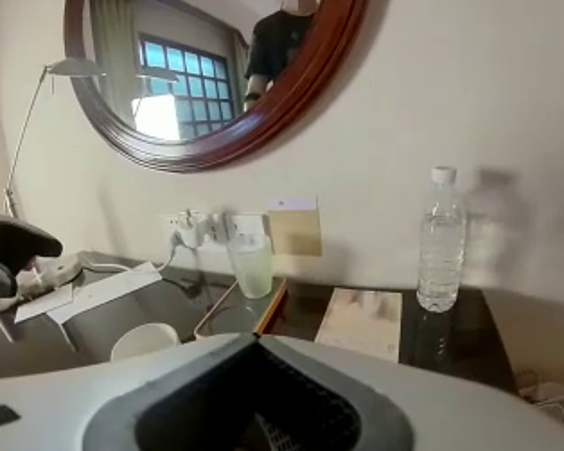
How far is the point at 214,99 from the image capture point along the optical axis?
46.3 cm

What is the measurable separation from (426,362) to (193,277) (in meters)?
0.484

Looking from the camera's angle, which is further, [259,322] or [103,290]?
[103,290]

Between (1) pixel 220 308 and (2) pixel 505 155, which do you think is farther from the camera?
(1) pixel 220 308

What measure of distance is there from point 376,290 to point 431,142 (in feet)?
0.899

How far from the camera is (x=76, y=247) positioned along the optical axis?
862mm

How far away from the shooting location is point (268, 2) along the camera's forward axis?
362 mm

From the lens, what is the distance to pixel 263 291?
18.54 inches

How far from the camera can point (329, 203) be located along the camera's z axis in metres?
0.470

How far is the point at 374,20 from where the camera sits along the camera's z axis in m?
0.332

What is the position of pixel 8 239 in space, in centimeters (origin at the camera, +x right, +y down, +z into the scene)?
(-33.2, 2.8, 24.1)

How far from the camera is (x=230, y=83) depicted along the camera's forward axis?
43.9 cm

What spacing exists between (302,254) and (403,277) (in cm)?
18.9

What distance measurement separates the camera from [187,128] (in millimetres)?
506

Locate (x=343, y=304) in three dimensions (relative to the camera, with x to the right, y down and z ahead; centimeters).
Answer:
(10.0, 12.8, 43.3)

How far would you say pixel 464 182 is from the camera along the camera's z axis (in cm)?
38.0

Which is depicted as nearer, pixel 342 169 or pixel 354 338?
pixel 354 338

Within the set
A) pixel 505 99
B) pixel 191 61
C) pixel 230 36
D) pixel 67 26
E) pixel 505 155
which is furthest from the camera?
pixel 67 26

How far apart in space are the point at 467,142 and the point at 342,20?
10.23 inches

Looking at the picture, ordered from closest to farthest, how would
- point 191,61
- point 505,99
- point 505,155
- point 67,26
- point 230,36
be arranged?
point 505,99 → point 505,155 → point 230,36 → point 191,61 → point 67,26

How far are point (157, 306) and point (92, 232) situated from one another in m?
0.483

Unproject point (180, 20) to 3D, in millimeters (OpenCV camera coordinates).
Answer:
(-198, -405, 426)

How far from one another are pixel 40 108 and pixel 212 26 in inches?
31.01
